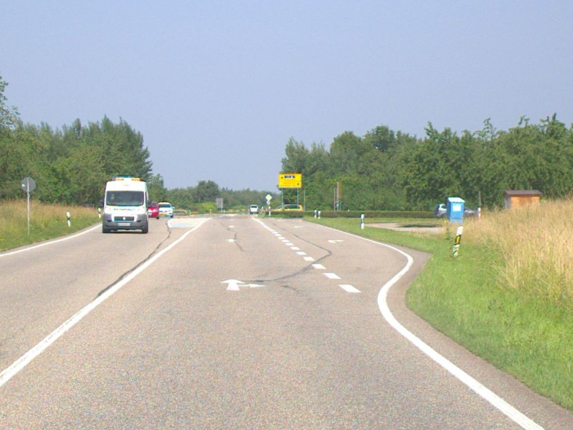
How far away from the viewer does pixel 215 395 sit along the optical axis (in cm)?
1501

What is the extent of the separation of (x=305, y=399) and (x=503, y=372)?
3367 millimetres

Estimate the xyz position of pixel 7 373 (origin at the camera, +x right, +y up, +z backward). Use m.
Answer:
(-2.40, -1.36, -16.40)

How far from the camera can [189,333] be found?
71.6 feet

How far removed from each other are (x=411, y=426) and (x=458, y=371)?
14.2 feet

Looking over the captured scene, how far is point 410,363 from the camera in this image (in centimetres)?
1833

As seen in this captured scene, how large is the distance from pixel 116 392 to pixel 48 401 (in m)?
0.80

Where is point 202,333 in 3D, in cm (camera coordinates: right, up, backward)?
(-96, -134, -2187)

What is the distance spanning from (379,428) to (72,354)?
244 inches

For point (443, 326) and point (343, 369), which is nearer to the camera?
point (343, 369)

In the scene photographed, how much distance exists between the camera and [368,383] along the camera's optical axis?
53.2 ft

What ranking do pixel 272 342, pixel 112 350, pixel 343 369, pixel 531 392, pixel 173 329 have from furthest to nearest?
pixel 173 329, pixel 272 342, pixel 112 350, pixel 343 369, pixel 531 392

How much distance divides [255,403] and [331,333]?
25.8 ft

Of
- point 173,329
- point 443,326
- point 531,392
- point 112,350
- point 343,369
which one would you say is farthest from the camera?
point 443,326

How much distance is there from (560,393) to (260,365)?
11.3 ft

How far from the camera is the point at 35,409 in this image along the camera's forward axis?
13.9 m

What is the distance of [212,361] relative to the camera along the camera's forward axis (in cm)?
1815

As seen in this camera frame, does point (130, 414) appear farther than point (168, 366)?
No

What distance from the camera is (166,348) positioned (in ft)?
63.8

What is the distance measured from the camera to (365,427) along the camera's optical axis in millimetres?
13061

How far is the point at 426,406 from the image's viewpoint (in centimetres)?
1449

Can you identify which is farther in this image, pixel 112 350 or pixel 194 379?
pixel 112 350

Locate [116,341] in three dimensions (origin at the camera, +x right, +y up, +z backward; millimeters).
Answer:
(-1818, -1338, -20355)
